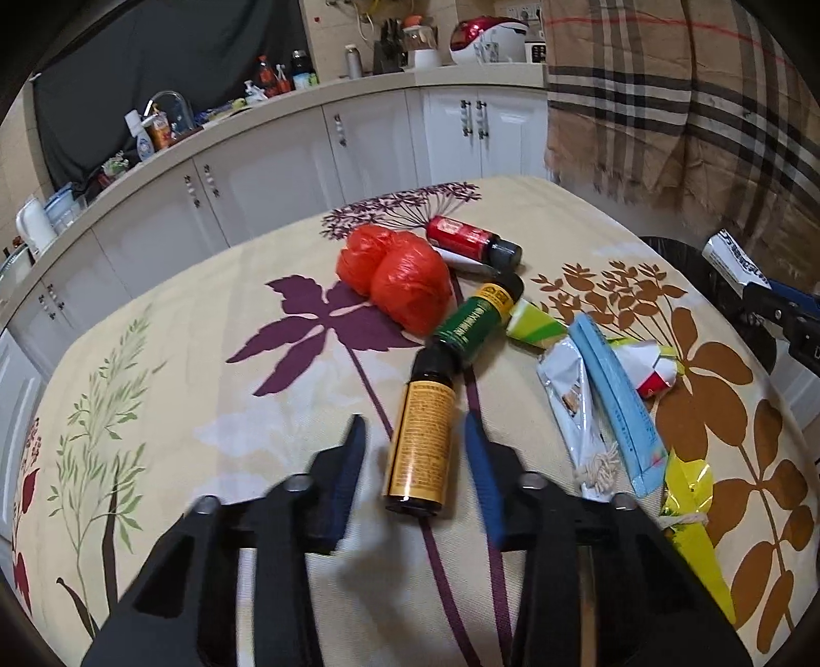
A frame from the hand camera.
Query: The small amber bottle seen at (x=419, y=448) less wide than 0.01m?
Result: nope
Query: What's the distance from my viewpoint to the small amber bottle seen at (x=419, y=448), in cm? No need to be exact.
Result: about 11cm
